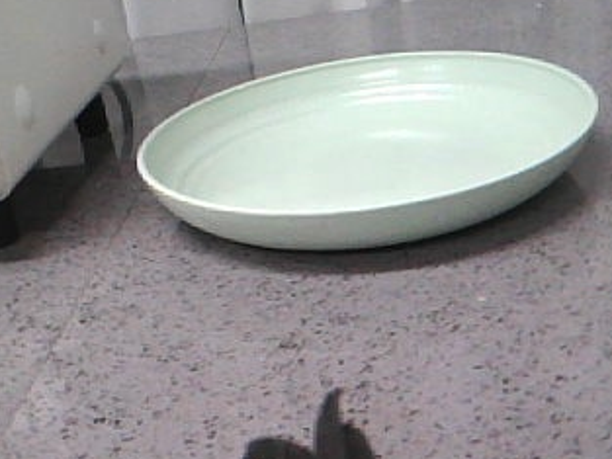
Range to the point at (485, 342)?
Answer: Somewhere near 0.299 m.
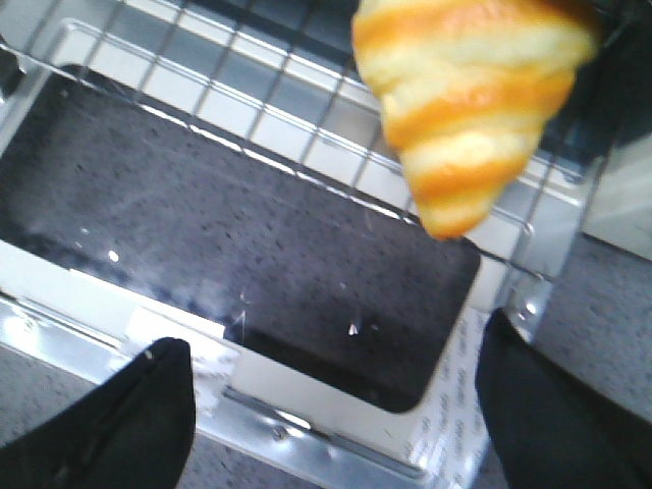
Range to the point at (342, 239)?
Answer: Somewhere near 0.269 m.
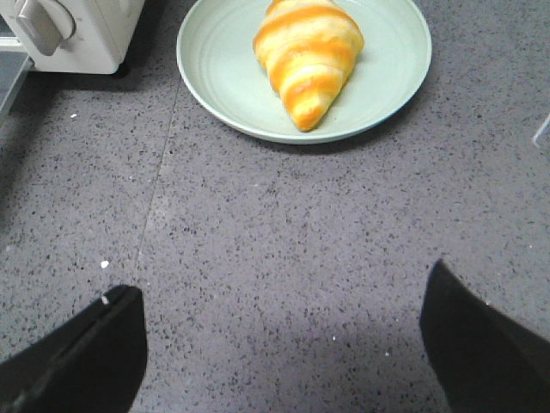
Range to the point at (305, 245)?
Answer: Somewhere near 0.278 m.
